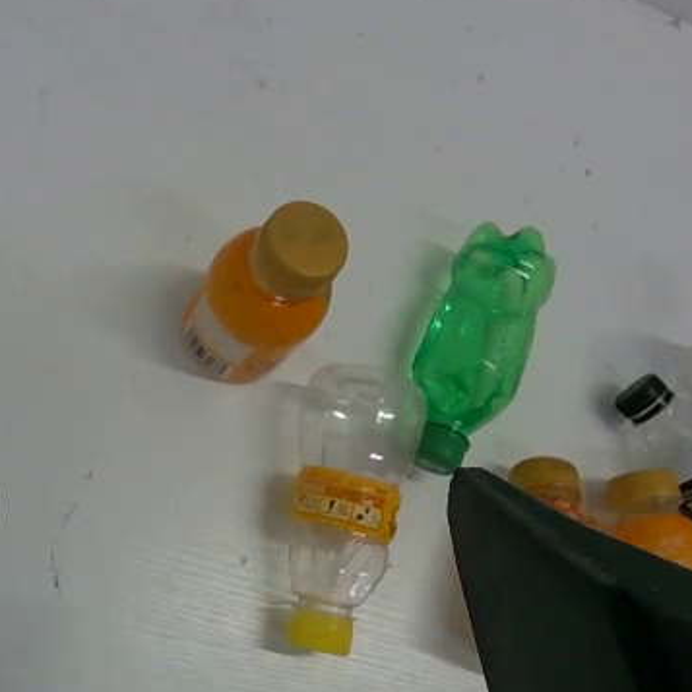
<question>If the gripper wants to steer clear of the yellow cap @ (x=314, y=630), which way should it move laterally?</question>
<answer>left</answer>
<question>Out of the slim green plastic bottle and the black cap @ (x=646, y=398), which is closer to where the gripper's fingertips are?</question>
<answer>slim green plastic bottle</answer>
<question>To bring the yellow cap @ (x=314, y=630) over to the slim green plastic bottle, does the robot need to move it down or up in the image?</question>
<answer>up</answer>
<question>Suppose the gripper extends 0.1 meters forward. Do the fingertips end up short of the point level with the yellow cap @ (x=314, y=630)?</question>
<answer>nope</answer>
